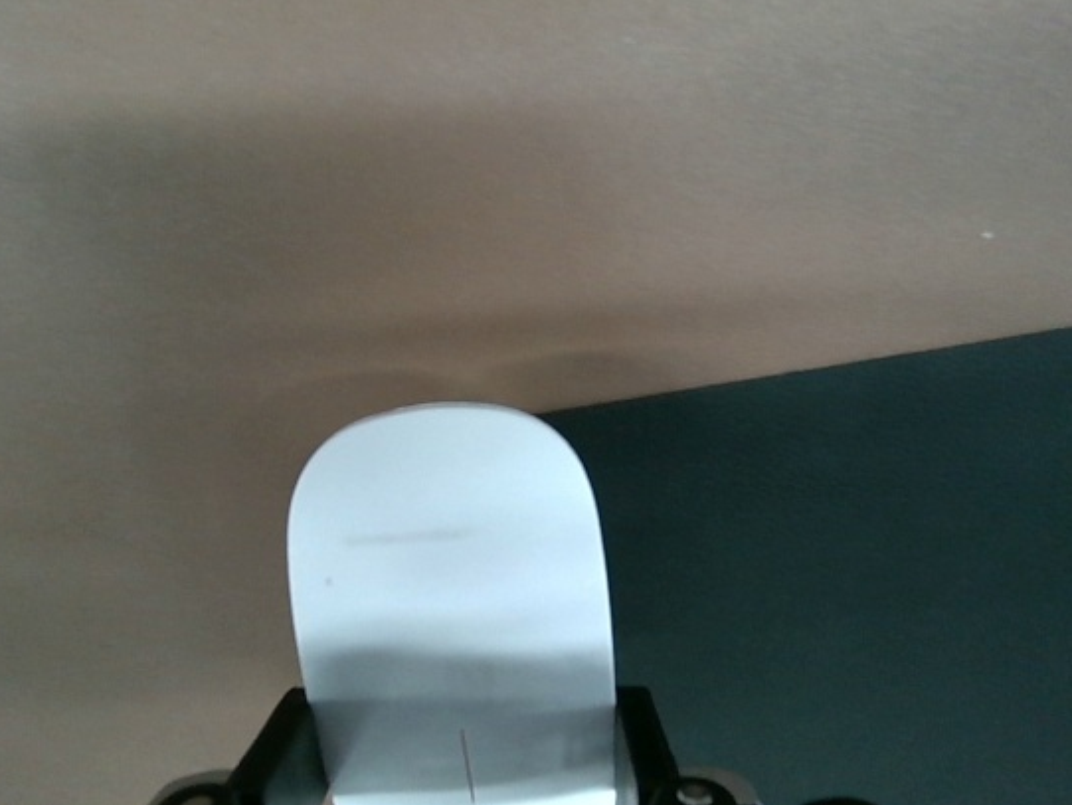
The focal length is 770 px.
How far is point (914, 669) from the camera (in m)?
0.21
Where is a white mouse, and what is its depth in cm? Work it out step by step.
Location: (453, 624)
Edge pixels: (302, 664), (612, 625)
Span in pixels = sqrt((612 - 302)**2 + (664 - 625)**2) = 312 px
True span ~ 6.0 cm
Distance from the camera = focal length * true span / span in pixels = 770 * 6.0 / 312 = 14.8 cm
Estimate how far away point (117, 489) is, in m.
0.19
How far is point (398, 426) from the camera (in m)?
0.14
